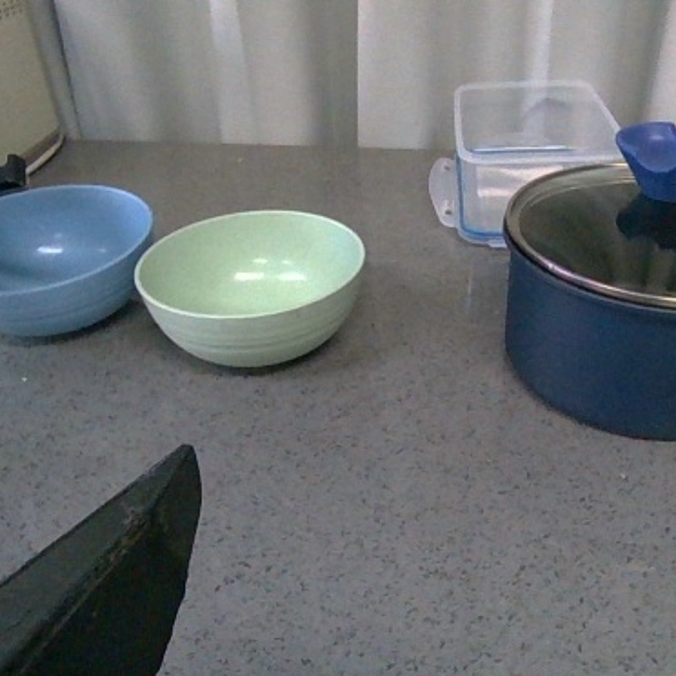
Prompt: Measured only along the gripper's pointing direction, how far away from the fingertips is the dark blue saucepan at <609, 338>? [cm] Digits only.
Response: 22.3

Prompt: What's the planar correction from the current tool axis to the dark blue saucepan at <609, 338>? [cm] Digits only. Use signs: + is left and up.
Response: [-8.1, -12.3]

